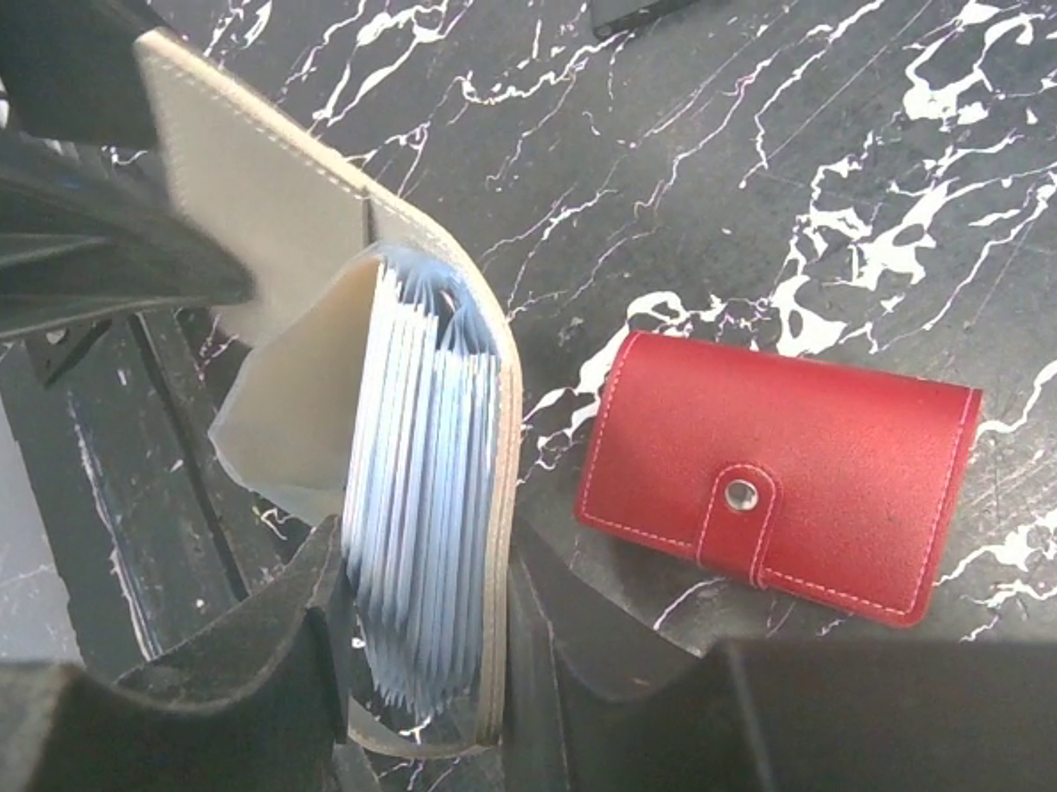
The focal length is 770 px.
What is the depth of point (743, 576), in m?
0.230
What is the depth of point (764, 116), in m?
0.276
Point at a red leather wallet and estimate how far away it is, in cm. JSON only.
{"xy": [775, 462], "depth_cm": 22.7}
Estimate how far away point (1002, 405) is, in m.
0.227
